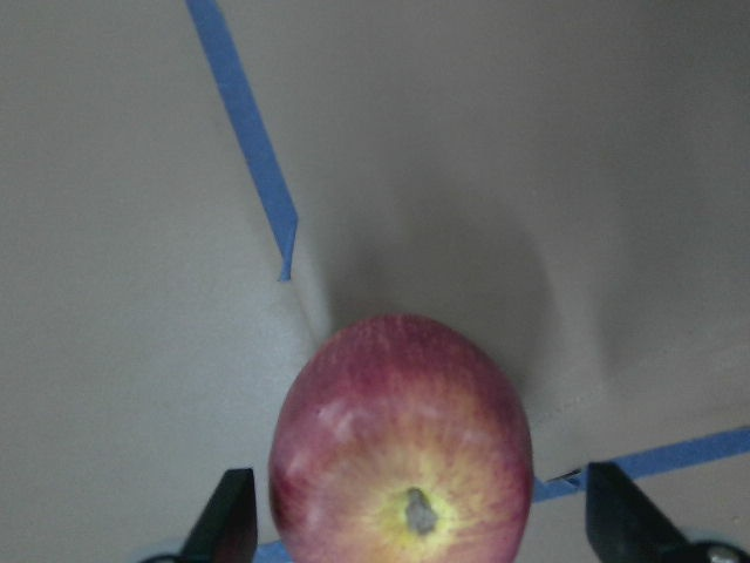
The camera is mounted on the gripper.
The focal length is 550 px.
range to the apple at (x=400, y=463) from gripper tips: 3.6 centimeters
